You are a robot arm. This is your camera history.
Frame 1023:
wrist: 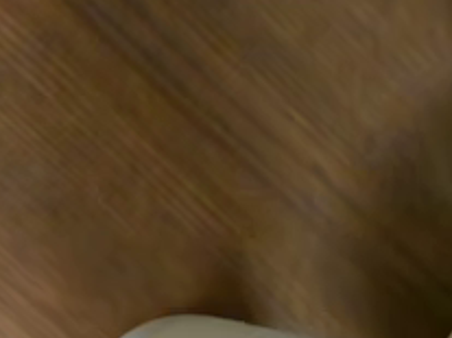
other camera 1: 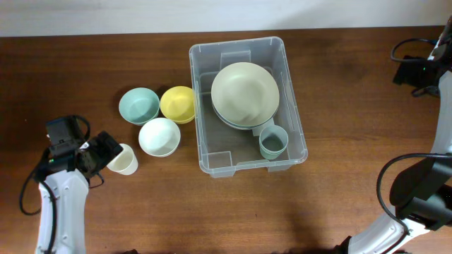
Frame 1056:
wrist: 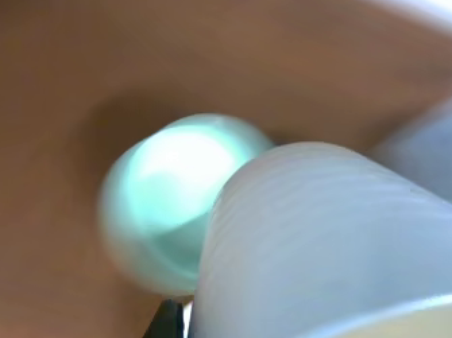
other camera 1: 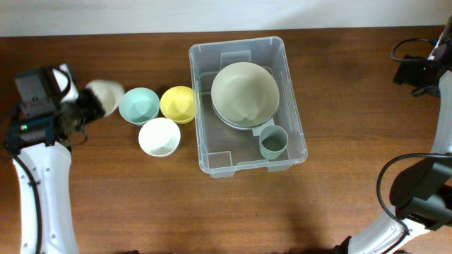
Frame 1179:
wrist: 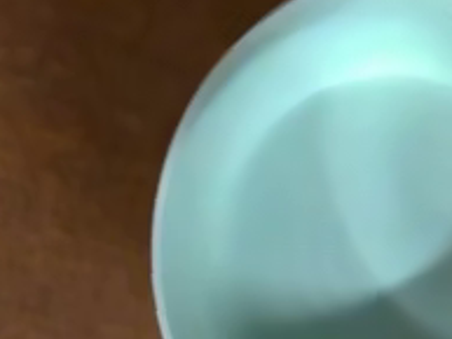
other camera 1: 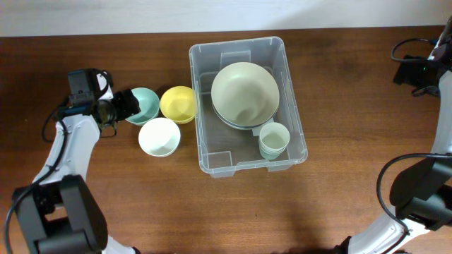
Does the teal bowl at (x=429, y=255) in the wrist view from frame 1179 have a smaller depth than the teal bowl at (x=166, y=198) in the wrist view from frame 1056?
Yes.

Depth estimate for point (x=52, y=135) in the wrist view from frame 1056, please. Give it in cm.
32.4 centimetres.

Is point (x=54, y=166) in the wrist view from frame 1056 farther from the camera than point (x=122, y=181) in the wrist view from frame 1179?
Yes.

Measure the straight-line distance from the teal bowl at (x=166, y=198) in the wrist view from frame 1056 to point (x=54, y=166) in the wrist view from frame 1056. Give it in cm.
8.8 centimetres.

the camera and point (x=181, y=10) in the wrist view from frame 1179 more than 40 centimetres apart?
No.

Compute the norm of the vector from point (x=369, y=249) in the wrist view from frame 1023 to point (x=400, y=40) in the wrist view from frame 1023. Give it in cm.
6.3 centimetres.

